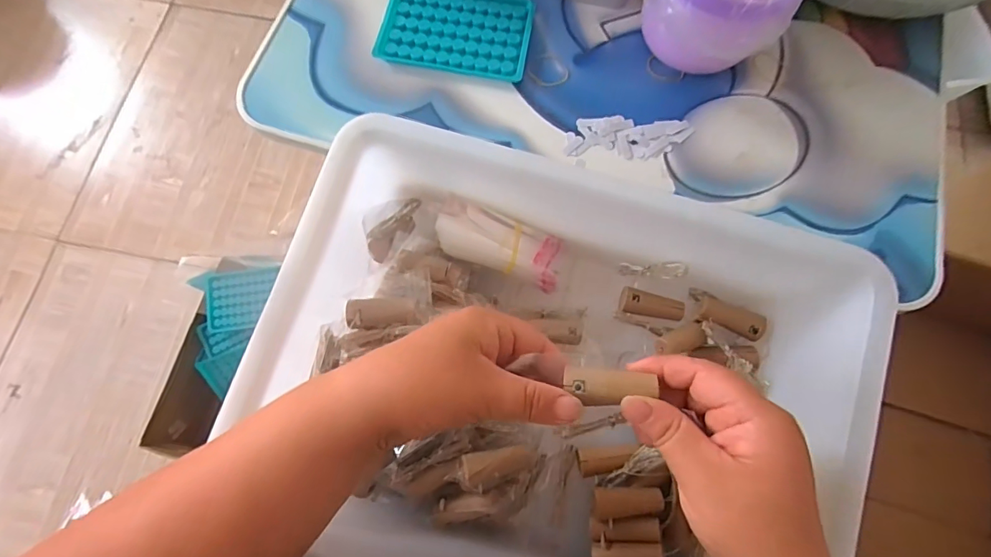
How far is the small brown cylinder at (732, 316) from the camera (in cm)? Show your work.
Endpoints: (699, 304), (765, 332)
True size ≈ 5.7 cm
Size in the image = sqrt((765 - 699)^2 + (332 - 304)^2) = 72 px
Focal length ≈ 460 px
Depth = focal length * true size / size in the image = 460 * 5.7 / 72 = 36.4 cm
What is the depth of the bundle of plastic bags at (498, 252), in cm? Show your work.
Endpoints: (435, 229), (557, 275)
True size ≈ 10.7 cm
Size in the image = sqrt((557 - 435)^2 + (275 - 229)^2) = 130 px
Depth = focal length * true size / size in the image = 460 * 10.7 / 130 = 37.9 cm
